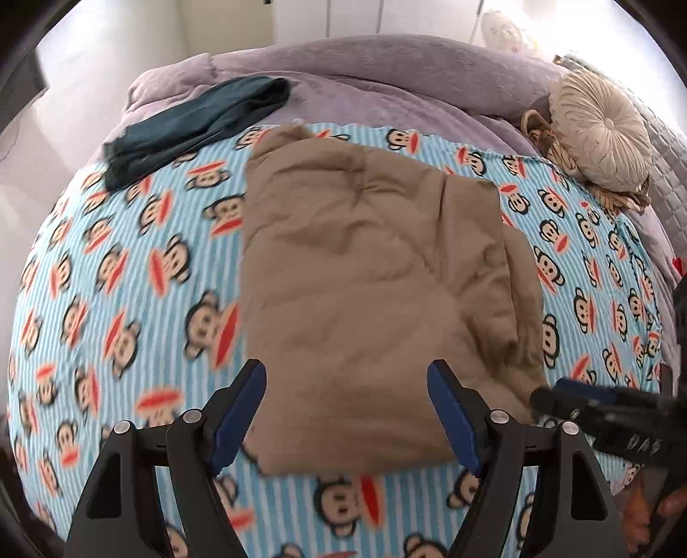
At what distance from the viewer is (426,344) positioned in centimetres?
16.5

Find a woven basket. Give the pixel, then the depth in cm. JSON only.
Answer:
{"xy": [540, 133], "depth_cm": 46.9}

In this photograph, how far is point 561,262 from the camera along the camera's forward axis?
35.7cm

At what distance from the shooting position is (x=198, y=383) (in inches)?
9.45

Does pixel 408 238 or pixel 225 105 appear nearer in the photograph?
pixel 408 238

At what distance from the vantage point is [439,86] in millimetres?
516

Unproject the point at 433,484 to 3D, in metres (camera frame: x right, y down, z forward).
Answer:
(0.092, 0.200, 0.212)

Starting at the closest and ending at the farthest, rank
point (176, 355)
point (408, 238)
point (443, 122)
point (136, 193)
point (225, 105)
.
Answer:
1. point (408, 238)
2. point (176, 355)
3. point (136, 193)
4. point (225, 105)
5. point (443, 122)

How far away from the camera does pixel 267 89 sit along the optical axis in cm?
43.9

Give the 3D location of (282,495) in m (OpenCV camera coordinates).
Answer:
(-0.062, 0.201, 0.199)

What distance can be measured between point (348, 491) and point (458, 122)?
755 millimetres

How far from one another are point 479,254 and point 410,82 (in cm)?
63.5

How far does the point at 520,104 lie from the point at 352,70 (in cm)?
48.2

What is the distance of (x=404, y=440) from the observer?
0.483 ft

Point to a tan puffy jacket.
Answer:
[360, 292]

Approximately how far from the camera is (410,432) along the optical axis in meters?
0.148

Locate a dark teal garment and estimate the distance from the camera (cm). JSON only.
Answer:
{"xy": [197, 129], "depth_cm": 39.5}

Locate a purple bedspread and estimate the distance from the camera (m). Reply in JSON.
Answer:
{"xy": [386, 73], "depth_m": 0.525}

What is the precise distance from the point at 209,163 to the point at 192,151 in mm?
78

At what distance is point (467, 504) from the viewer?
0.198 meters

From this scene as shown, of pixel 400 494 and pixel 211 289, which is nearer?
pixel 400 494

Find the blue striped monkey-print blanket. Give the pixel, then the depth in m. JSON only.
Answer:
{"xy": [129, 301], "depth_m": 0.262}

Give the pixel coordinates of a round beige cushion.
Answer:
[600,129]
